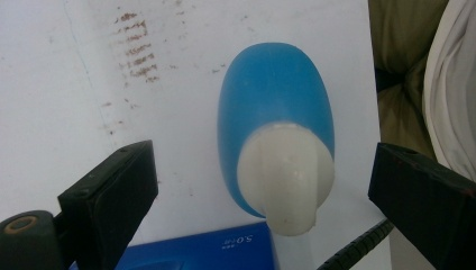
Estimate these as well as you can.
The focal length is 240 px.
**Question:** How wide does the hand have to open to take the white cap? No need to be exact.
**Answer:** 3cm

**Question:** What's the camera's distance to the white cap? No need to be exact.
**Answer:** 7cm

